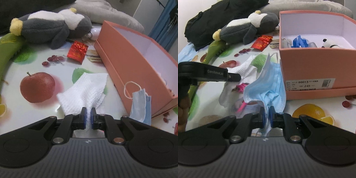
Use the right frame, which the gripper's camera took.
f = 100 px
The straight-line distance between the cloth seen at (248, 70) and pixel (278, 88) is 4 inches.
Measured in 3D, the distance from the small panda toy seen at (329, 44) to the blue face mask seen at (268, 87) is 9 inches.
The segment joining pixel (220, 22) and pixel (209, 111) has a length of 22 inches.
